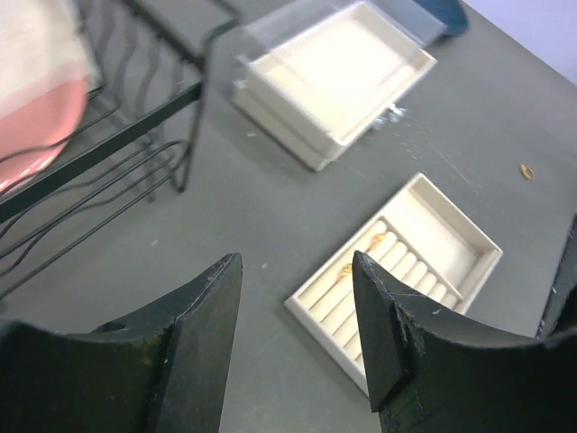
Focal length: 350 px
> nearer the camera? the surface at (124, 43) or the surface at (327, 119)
The surface at (327, 119).
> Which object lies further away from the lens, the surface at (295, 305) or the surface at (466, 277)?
The surface at (466, 277).
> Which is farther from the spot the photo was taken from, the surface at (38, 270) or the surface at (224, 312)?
The surface at (38, 270).
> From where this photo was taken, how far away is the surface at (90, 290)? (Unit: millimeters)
298mm.
